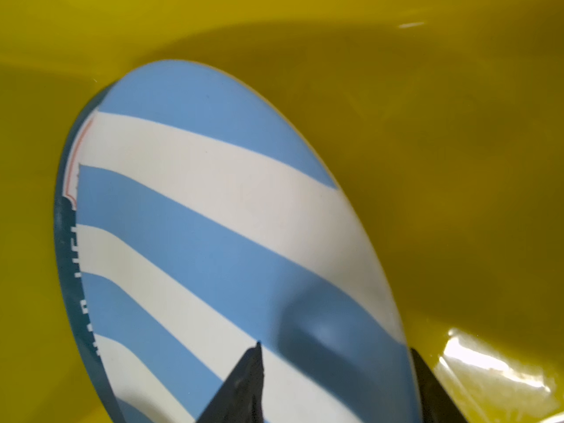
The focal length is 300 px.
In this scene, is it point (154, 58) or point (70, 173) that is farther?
point (70, 173)

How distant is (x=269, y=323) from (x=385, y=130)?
0.077 metres

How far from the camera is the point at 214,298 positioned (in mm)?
128

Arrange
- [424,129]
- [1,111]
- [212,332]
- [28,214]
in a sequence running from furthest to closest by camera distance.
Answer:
[28,214] > [1,111] > [212,332] > [424,129]

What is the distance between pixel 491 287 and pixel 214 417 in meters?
0.089

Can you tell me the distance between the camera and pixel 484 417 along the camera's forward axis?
0.333 feet

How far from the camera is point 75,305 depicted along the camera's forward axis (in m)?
0.216

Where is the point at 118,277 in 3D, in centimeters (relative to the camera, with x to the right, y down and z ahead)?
(-8.8, 3.3, 18.3)

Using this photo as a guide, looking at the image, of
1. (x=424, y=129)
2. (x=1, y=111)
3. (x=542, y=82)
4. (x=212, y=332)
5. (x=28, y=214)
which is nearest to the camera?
(x=542, y=82)

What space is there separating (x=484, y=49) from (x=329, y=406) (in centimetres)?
11.3

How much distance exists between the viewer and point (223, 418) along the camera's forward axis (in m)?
0.071

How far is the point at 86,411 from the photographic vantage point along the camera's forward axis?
0.230m

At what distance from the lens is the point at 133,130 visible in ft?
0.472

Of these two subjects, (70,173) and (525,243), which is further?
(70,173)

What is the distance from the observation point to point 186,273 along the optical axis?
0.457ft

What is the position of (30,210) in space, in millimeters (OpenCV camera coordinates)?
(-142, -1, 196)

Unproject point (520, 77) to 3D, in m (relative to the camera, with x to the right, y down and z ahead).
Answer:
(0.070, -0.037, 0.075)

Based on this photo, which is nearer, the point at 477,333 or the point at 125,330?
the point at 477,333

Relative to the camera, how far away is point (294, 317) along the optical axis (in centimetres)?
9.9

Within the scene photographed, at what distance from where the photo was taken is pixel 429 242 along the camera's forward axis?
10.2cm

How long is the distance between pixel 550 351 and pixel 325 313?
0.074 meters

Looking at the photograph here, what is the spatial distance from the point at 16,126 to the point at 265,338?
0.568ft
